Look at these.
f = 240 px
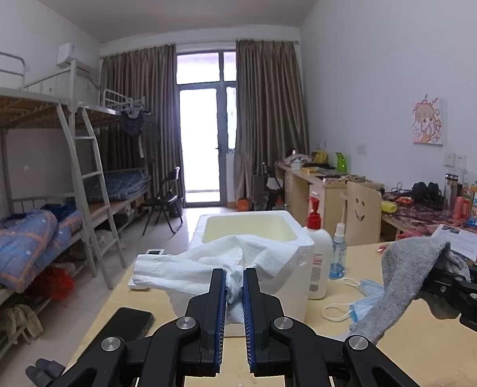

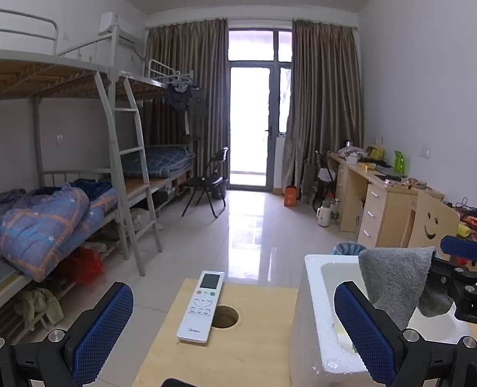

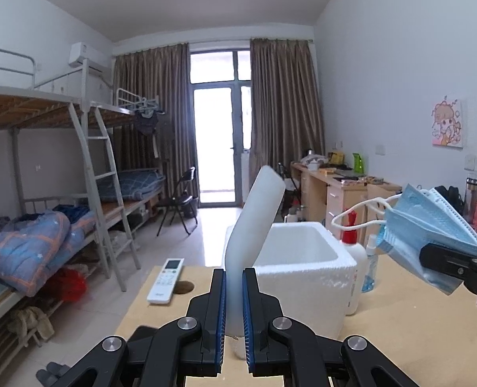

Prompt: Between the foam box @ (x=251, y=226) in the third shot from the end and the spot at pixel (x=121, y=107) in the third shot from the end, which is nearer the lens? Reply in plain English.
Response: Depth-wise, of the spot at pixel (x=121, y=107) in the third shot from the end and the foam box @ (x=251, y=226) in the third shot from the end, the nearer is the foam box @ (x=251, y=226) in the third shot from the end.

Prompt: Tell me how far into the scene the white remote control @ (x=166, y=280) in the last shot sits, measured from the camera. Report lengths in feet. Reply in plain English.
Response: The camera sees the white remote control @ (x=166, y=280) in the last shot at a depth of 1.6 ft.

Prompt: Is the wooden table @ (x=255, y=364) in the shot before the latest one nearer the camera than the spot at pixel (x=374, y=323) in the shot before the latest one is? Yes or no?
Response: no

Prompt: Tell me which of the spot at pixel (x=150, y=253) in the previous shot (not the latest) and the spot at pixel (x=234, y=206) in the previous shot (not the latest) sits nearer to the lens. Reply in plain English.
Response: The spot at pixel (x=150, y=253) in the previous shot (not the latest) and the spot at pixel (x=234, y=206) in the previous shot (not the latest) differ in depth, and the closer of them is the spot at pixel (x=150, y=253) in the previous shot (not the latest).

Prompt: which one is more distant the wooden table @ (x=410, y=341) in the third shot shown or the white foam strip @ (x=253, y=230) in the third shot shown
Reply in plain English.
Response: Depth comparison of the wooden table @ (x=410, y=341) in the third shot shown and the white foam strip @ (x=253, y=230) in the third shot shown: the farther is the wooden table.

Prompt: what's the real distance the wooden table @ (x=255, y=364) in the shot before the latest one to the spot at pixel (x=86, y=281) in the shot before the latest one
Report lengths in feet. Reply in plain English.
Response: The direct distance between the wooden table @ (x=255, y=364) in the shot before the latest one and the spot at pixel (x=86, y=281) in the shot before the latest one works out to 4.7 ft.

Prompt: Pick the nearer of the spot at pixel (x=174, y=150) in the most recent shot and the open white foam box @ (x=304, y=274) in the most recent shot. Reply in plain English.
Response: Of the spot at pixel (x=174, y=150) in the most recent shot and the open white foam box @ (x=304, y=274) in the most recent shot, nearest the camera position is the open white foam box @ (x=304, y=274) in the most recent shot.

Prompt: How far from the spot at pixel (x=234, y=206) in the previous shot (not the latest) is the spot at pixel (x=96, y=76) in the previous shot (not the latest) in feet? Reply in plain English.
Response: Straight-line distance, the spot at pixel (x=96, y=76) in the previous shot (not the latest) to the spot at pixel (x=234, y=206) in the previous shot (not the latest): 7.2 ft.

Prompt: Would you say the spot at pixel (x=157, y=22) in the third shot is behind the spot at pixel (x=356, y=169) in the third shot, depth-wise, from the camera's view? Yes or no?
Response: yes

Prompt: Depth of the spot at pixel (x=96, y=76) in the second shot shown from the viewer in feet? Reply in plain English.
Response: The spot at pixel (x=96, y=76) in the second shot shown appears at a camera distance of 4.0 ft.

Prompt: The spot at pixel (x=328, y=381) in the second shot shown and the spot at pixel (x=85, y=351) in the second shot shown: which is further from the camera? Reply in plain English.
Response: Of the spot at pixel (x=328, y=381) in the second shot shown and the spot at pixel (x=85, y=351) in the second shot shown, the more remote from the camera is the spot at pixel (x=328, y=381) in the second shot shown.

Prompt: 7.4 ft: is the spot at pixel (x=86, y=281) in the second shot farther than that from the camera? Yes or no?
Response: no

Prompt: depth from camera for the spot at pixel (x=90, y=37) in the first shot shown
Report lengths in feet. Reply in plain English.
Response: The distance from the camera to the spot at pixel (x=90, y=37) in the first shot shown comes out to 8.9 ft.

